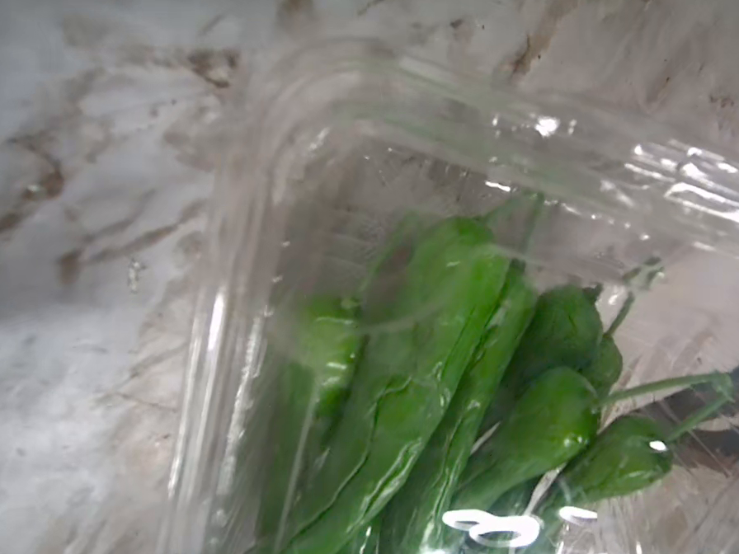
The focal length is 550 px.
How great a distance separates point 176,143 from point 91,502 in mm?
83

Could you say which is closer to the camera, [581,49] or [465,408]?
[465,408]

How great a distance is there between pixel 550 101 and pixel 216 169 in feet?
0.307

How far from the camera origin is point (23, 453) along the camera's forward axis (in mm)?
137

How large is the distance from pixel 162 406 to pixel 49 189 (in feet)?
0.173

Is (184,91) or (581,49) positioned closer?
(184,91)

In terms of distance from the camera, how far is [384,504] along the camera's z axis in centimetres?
13.3

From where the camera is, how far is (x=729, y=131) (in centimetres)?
19.3

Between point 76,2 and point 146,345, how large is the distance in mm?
67

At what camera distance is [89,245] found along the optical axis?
12.6 cm

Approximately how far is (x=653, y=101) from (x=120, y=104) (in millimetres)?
155

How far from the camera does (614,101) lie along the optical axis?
166 mm

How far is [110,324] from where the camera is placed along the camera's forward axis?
0.438 ft

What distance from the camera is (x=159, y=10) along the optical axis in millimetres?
115

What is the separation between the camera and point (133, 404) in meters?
0.142

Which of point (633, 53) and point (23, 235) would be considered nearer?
point (23, 235)

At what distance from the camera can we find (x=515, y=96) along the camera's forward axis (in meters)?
0.151

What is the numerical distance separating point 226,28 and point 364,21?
0.030 meters

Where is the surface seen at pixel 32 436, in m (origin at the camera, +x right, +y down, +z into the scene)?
(-0.070, 0.032, 0.136)

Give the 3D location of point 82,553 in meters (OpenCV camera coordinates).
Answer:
(-0.067, 0.062, 0.151)

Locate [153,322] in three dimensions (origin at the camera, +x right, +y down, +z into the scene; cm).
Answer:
(-4.6, 0.9, 13.7)
